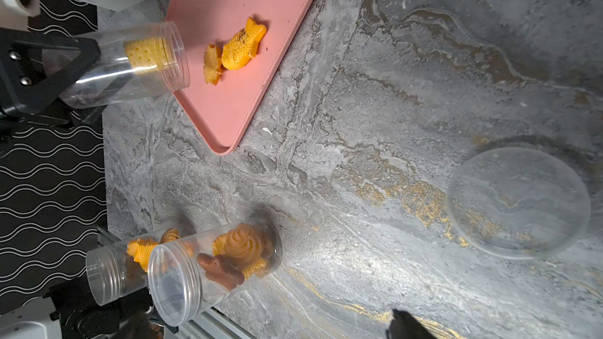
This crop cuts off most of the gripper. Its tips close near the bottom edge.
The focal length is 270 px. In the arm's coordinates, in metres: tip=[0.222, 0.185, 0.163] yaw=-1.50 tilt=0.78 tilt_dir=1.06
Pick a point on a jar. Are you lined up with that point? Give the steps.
Jar: pixel (209, 265)
Where the gripper would land if lowered vertically: (399, 235)
Error right in the picture ≈ -0.133 m
Error up in the picture ≈ -0.033 m
Picture right, in the arm's axes = (cos(yaw), sin(yaw)) = (cos(-1.50), sin(-1.50)) = (0.071, -0.997)
Picture up, in the arm's axes = (-sin(yaw), cos(yaw)) = (0.997, 0.071)
Move = error right · picture right + error up · picture up = -0.133 · (0.071, -0.997) + (-0.033) · (0.997, 0.071) = (-0.042, 0.130) m
Target = tip + move = (0.222, 0.185) + (-0.042, 0.130) = (0.180, 0.315) m
Length of the move = √((-0.042)² + 0.130²) = 0.137 m
Lined up (within 0.02 m)? 0.137 ≥ 0.02, so no
